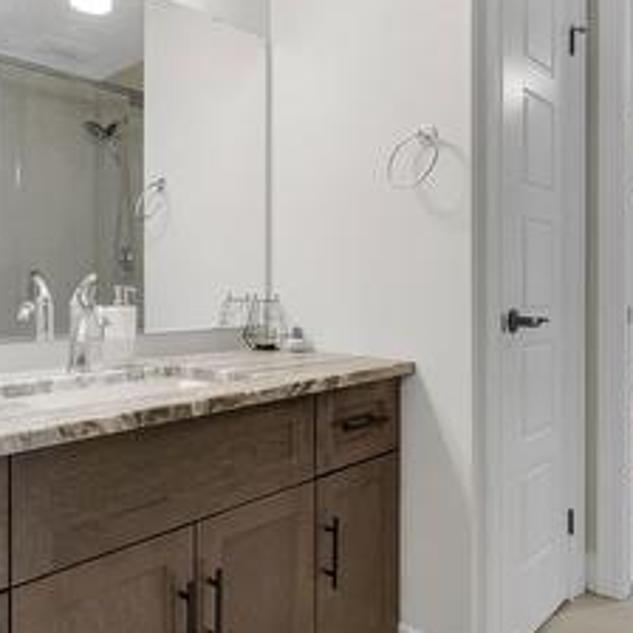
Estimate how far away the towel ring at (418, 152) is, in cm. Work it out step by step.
Opposite edges: (416, 127), (416, 187)
Real size: about 16.5 cm
Size in pixels = 187 - 127 = 60 px
Focal length: about 650 px
Depth = focal length * real size / size in pixels = 650 * 16.5 / 60 = 178.8 cm
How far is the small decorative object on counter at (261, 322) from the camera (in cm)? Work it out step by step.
Opposite edges: (264, 295), (264, 350)
Real size: about 17.7 cm
Size in pixels = 350 - 295 = 55 px
Depth = focal length * real size / size in pixels = 650 * 17.7 / 55 = 209.2 cm
